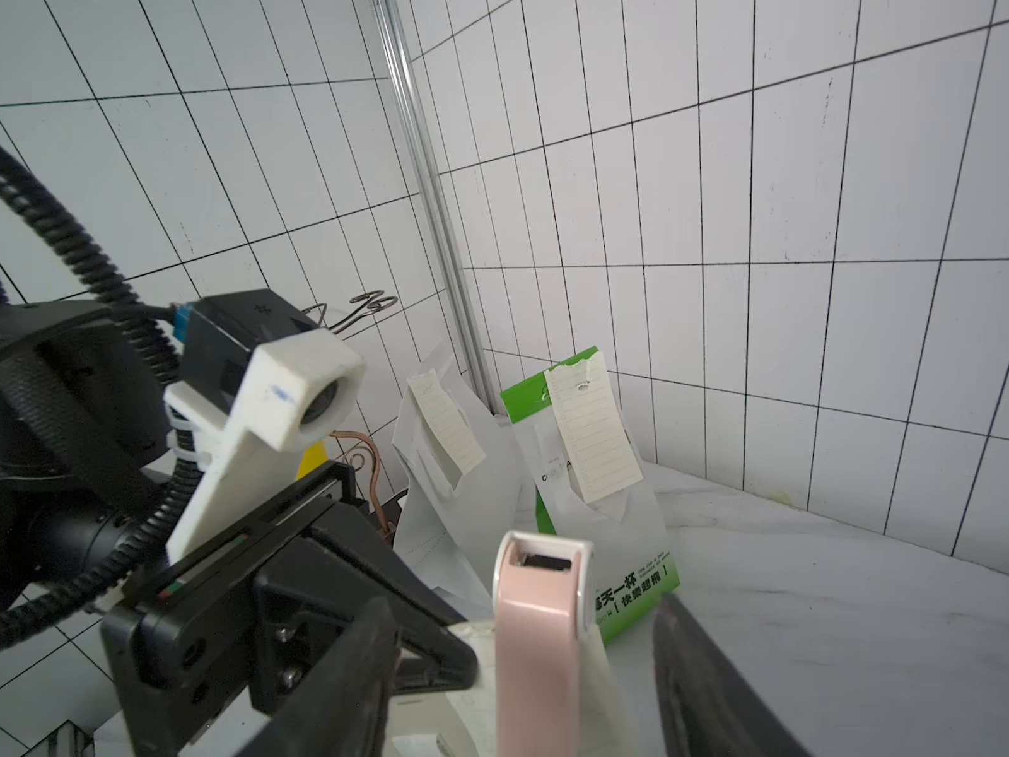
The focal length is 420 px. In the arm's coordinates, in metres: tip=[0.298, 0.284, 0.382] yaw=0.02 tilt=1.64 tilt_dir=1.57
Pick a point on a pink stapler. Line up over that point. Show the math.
Pink stapler: at (538, 641)
Where the gripper would land: below the picture
Offset right in the picture: about -0.002 m
Offset up in the picture: about 0.015 m
Picture right, in the arm's axes = (cos(yaw), sin(yaw)) = (cos(0.02), sin(0.02)) = (1.000, 0.020)
Picture up, in the arm's axes = (-sin(yaw), cos(yaw)) = (-0.020, 1.000)
Move = offset right * picture right + offset up * picture up = -0.002 * (1.000, 0.020) + 0.015 * (-0.020, 1.000) = (-0.002, 0.015) m
New position = tip + move = (0.298, 0.284) + (-0.002, 0.015) = (0.296, 0.299) m
Distance to move = sqrt((-0.002)^2 + 0.015^2) = 0.015 m
Lined up to begin with (within 0.02 m)? 0.015 < 0.02, so yes
